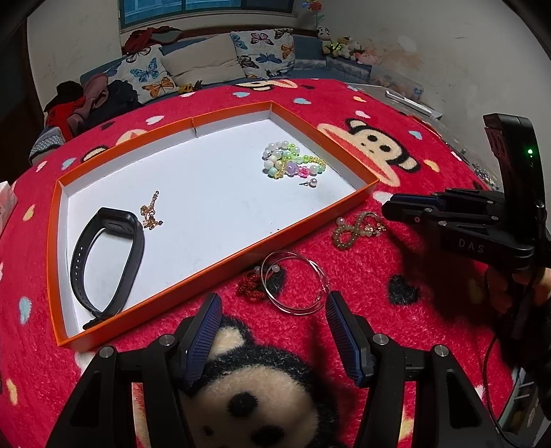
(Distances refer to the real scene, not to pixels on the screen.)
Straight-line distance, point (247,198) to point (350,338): fifteen centimetres.
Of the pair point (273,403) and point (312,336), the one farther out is point (312,336).
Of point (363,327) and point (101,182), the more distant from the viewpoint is point (101,182).
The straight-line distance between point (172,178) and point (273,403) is twenty-one centimetres.
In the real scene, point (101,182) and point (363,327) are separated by twenty-eight centimetres, point to point.
